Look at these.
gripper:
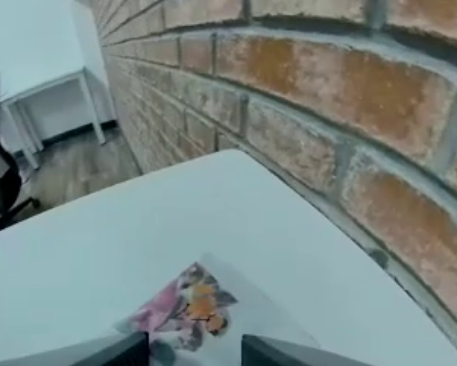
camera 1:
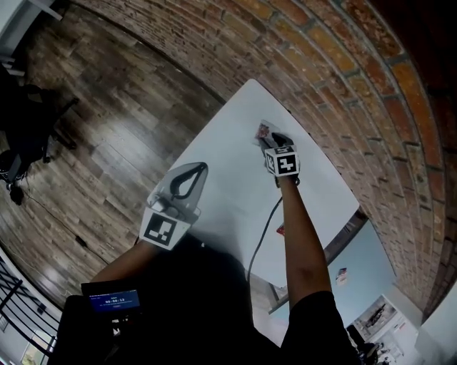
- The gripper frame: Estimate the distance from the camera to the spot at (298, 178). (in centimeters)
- 19.5 centimeters.
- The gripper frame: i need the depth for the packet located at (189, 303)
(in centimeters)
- 10.8 centimeters.
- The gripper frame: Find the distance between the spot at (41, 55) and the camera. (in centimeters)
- 168.9 centimeters.
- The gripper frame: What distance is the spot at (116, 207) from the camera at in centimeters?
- 18.1 centimeters.
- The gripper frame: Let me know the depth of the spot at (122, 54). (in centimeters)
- 80.0 centimeters.
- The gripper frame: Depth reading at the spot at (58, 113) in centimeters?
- 208.2 centimeters.
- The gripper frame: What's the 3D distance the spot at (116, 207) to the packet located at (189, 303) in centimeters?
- 11.4 centimeters.
